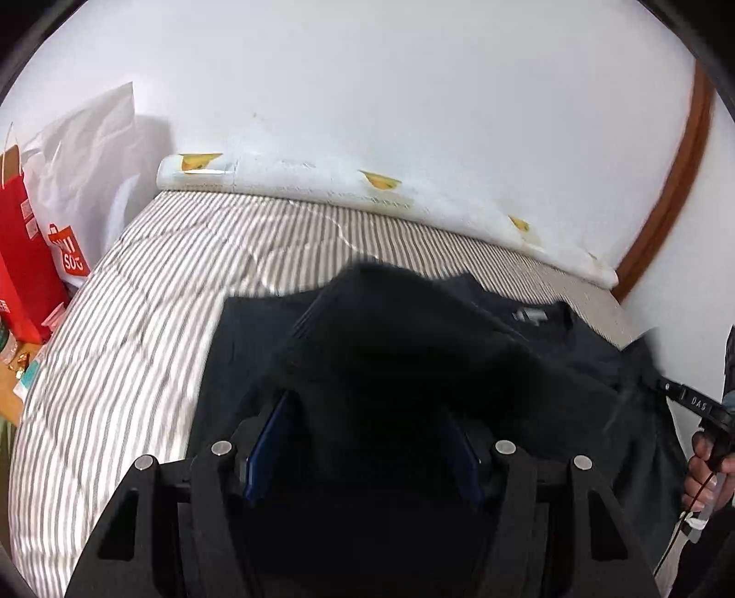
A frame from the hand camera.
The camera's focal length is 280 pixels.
Estimate the depth separation of pixel column 242, row 317 relative to pixel column 182, row 353. -> 0.028 meters
Estimate the depth separation of the striped bed at column 152, row 322 relative to pixel column 172, row 453. -> 0.052 meters
Estimate the depth separation of pixel column 431, row 237 relative to pixel column 215, row 319. -> 0.161 meters
